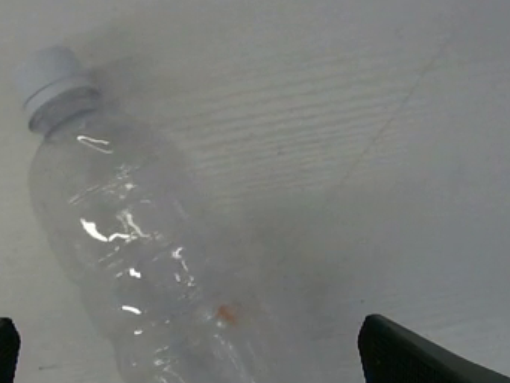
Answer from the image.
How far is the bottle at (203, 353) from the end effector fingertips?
13cm.

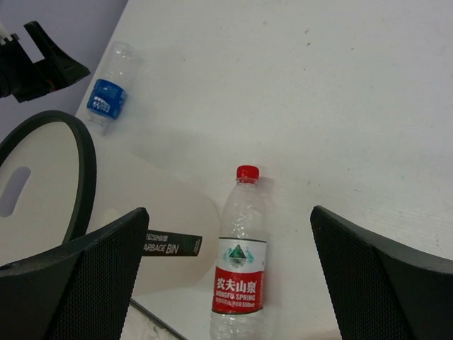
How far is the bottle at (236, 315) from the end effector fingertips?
22cm.

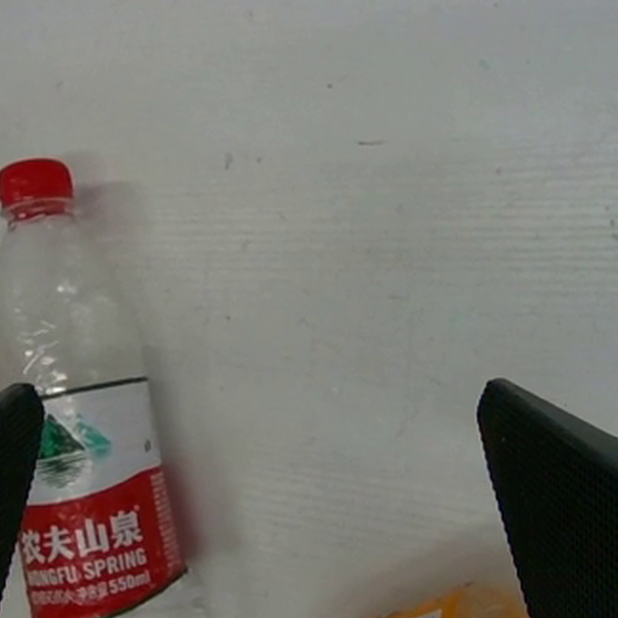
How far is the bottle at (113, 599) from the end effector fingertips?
17cm.

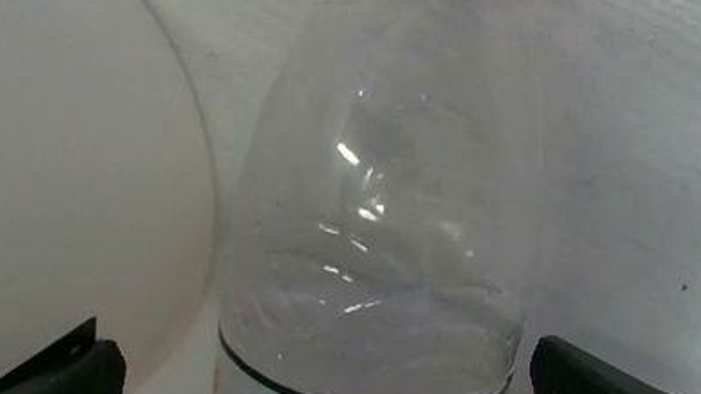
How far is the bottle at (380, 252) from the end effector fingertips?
3cm.

